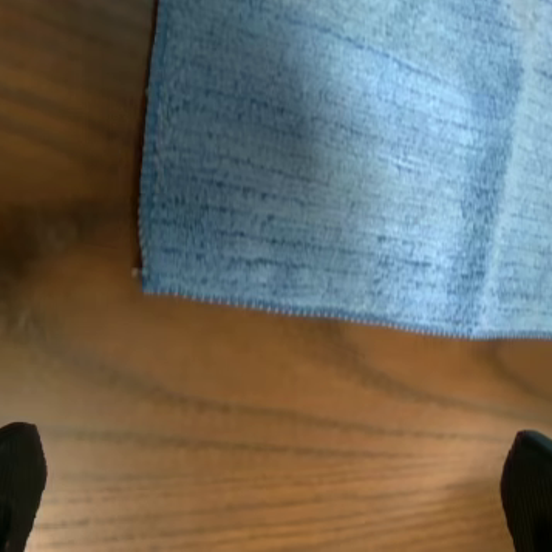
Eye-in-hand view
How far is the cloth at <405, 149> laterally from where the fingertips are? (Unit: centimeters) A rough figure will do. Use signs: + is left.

-5

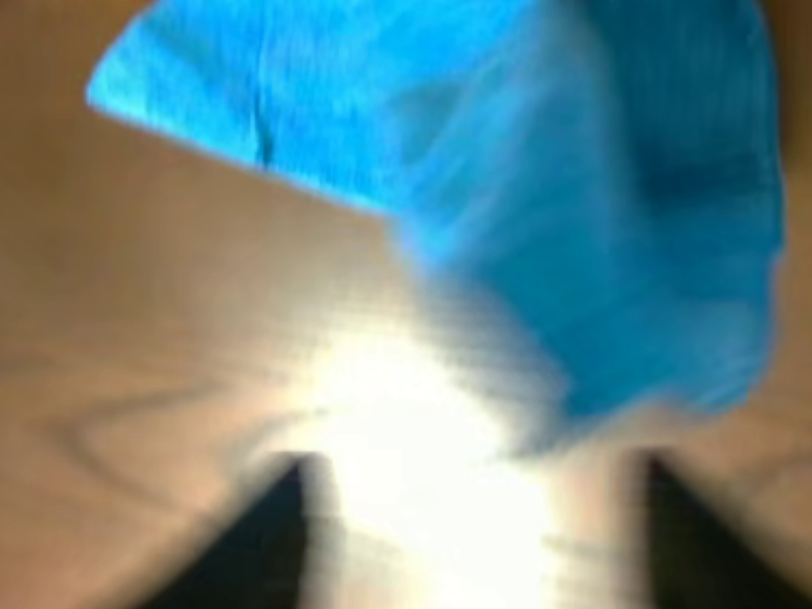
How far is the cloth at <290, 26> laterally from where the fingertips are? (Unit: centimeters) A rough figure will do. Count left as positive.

8

